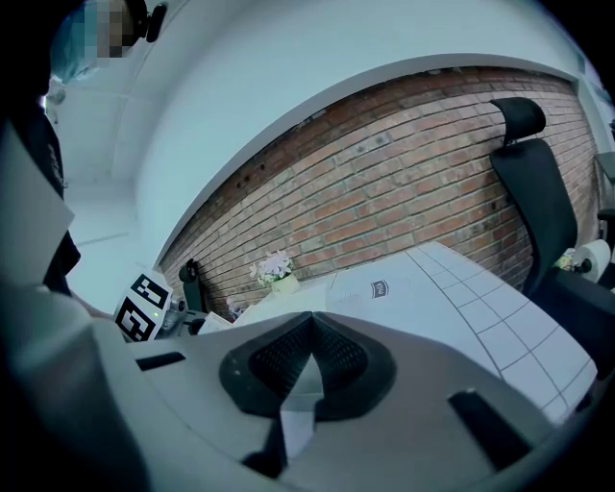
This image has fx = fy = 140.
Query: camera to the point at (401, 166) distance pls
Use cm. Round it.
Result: roughly 47cm
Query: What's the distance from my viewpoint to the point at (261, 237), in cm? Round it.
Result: roughly 79cm
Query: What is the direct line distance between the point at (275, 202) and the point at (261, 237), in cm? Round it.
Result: roughly 22cm
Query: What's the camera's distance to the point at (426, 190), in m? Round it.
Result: roughly 0.46m
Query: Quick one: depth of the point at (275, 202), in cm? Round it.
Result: roughly 71cm
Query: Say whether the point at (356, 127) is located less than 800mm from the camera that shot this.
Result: yep
